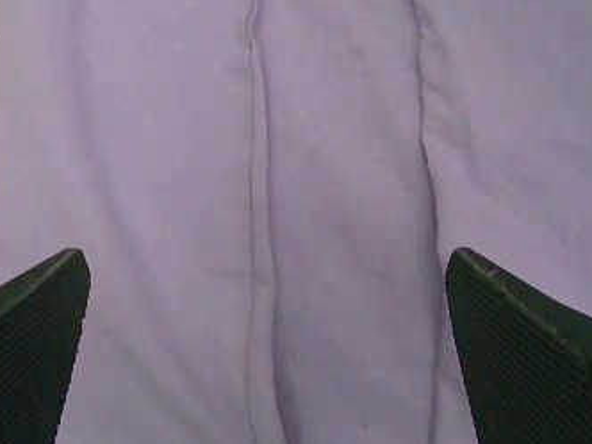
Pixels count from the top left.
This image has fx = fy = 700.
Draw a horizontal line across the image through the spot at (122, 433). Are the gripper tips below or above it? Above.
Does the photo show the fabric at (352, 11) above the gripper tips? Yes.
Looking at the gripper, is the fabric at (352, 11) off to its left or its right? Right.
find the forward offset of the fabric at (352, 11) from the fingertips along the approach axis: 121 mm.
